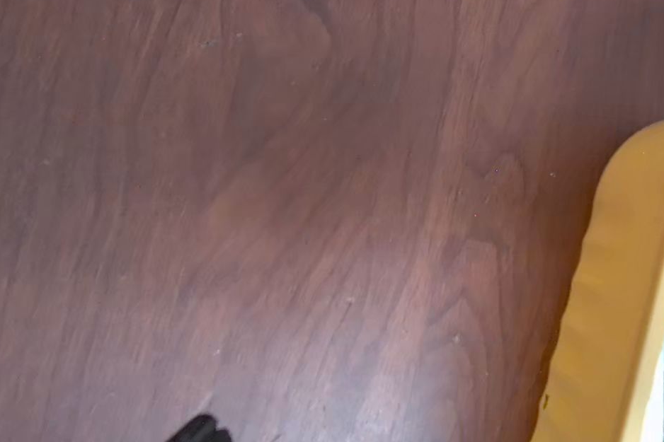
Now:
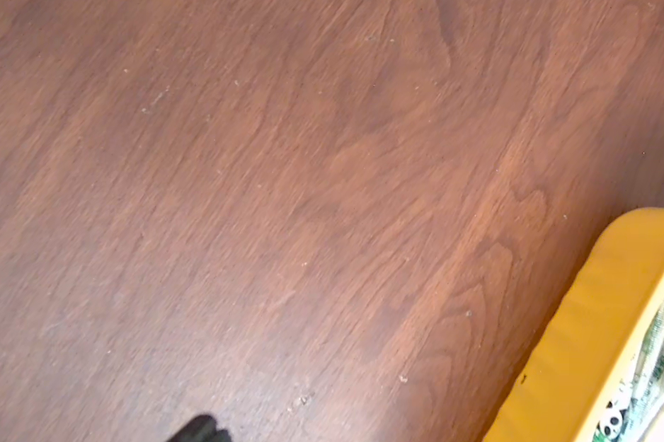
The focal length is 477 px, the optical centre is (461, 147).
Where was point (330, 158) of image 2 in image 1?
[206, 211]
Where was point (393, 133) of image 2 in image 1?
[280, 151]
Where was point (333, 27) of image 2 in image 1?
[153, 47]
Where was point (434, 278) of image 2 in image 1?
[397, 310]
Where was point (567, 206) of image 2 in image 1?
[551, 160]
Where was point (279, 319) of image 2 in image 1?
hidden
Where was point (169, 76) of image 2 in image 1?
out of view
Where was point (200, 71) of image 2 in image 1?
out of view
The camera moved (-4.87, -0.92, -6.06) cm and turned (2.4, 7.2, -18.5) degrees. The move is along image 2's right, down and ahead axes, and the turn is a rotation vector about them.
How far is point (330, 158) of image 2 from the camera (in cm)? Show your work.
Match in image 1: (206, 211)
Lens distortion: small
With the camera's turn undone = (206, 211) rotated by (-2.4, -7.2, 18.5) degrees = (111, 135)
Disparity in x = 111 − 330 = -219 px
Pixels from centre = 111 − 461 = -350 px
Depth = (focal length × move right − pixels from centre × move ahead) / disparity = (477 × (-4.87) − (-350) × (-6.06)) / (-219) = (-2322.99 − 2121) / (-219) = -4443.99 / (-219) = 20.3 cm
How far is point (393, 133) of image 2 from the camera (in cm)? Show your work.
Match in image 1: (280, 151)
Lens distortion: small
With the camera's turn undone = (280, 151) rotated by (-2.4, -7.2, 18.5) degrees = (214, 101)
Disparity in x = 214 − 393 = -179 px
Pixels from centre = 214 − 461 = -247 px
Depth = (focal length × move right − pixels from centre × move ahead) / disparity = (477 × (-4.87) − (-247) × (-6.06)) / (-179) = (-2322.99 − 1496.82) / (-179) = -3819.81 / (-179) = 21.3 cm
